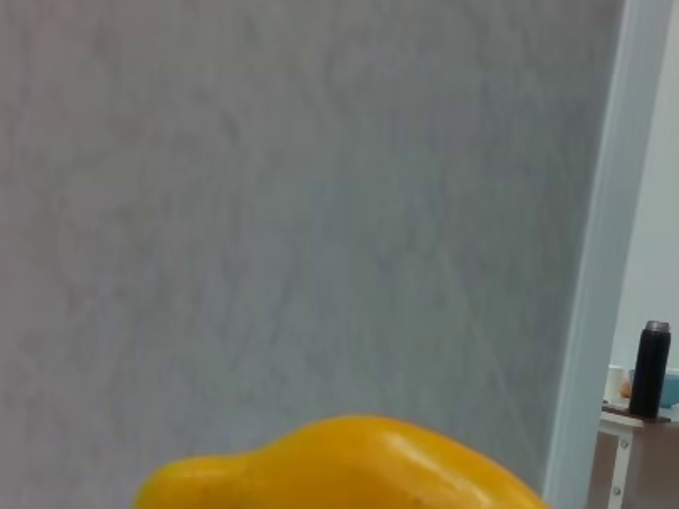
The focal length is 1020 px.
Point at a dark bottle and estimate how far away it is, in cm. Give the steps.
Pixel: (654, 343)
Opposite edges: (642, 417), (658, 321)
Size in the image = √((658 − 642)² + (417 − 321)²) = 97 px
True size ≈ 20.1 cm
Distance from the camera = focal length × true size ÷ size in the image = 1020 × 20.1 ÷ 97 = 211.4 cm
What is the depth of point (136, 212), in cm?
62.3
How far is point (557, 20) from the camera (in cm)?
84.9
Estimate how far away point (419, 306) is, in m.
0.810
